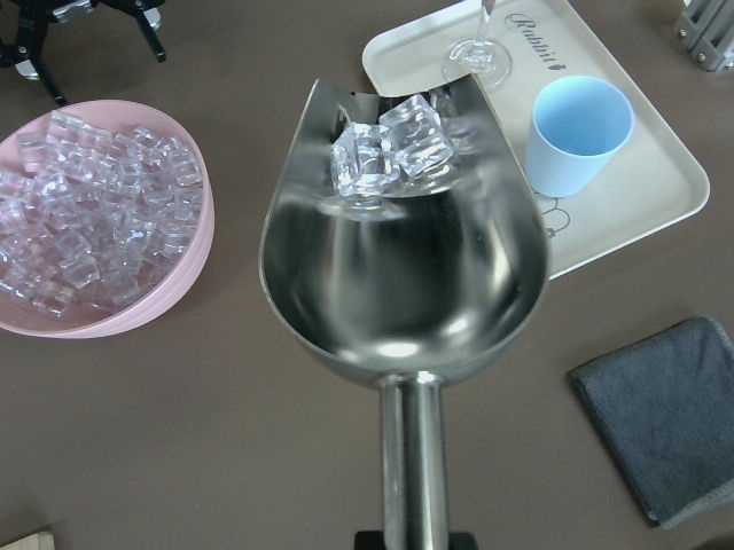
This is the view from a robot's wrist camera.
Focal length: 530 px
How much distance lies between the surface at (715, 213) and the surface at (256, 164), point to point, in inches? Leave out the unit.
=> 16.4
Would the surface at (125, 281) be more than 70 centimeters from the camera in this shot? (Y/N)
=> N.
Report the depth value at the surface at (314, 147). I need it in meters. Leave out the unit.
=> 0.213
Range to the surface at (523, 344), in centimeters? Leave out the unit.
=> 43.1
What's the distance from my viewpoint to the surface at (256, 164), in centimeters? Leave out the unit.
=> 51.2
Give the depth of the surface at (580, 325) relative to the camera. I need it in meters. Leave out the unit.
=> 0.432
